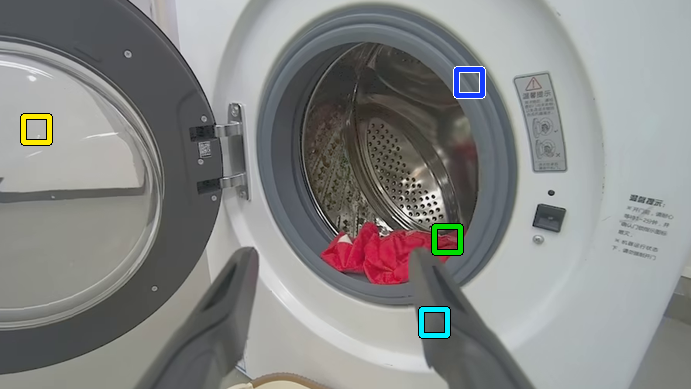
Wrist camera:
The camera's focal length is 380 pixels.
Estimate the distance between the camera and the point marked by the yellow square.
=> Approx. 373 millimeters.
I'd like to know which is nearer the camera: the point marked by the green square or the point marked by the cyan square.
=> The point marked by the cyan square.
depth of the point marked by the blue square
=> Approx. 354 millimeters.
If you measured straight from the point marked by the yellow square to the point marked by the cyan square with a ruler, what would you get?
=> Approx. 458 millimeters.
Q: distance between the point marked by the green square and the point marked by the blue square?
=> Approx. 240 millimeters.
